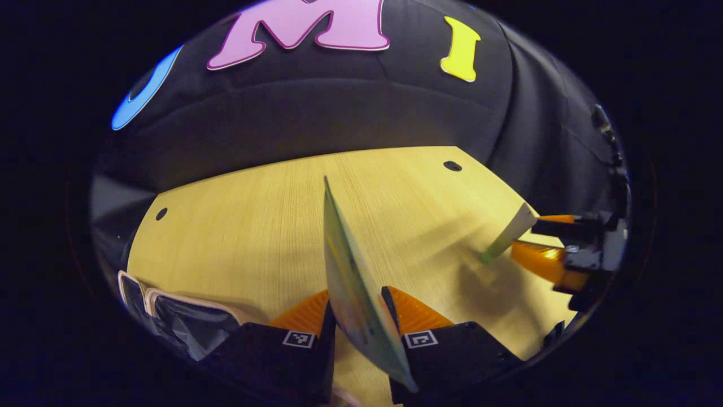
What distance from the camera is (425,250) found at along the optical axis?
25.7cm

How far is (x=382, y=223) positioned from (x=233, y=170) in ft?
1.378

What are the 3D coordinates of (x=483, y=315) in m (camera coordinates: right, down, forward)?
(0.174, 0.177, 0.168)

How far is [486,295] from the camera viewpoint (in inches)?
7.58

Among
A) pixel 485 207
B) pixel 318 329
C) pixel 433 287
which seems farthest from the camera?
pixel 485 207

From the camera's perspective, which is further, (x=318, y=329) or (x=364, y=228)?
(x=364, y=228)

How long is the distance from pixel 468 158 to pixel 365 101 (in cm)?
37.6

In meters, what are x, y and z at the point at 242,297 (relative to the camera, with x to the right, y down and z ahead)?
(-0.171, 0.147, 0.185)

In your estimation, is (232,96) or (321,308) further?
(232,96)

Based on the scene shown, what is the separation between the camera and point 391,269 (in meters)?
0.234

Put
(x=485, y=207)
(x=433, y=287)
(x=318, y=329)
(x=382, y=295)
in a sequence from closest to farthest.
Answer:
(x=318, y=329)
(x=382, y=295)
(x=433, y=287)
(x=485, y=207)

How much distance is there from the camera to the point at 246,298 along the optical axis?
0.607 feet

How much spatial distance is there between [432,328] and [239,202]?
0.393m

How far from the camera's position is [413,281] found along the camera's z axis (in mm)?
220

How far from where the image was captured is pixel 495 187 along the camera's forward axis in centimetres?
38.8

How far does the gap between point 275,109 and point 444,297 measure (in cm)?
48.5

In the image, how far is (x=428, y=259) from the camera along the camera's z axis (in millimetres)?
245

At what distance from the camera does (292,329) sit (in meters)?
0.076

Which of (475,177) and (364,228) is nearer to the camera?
(364,228)

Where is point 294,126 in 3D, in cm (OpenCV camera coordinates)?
(-14.8, -19.8, 34.3)

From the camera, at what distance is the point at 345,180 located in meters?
0.367

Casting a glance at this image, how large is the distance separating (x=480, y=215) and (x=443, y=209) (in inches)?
3.58

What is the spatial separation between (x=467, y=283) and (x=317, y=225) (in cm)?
26.2
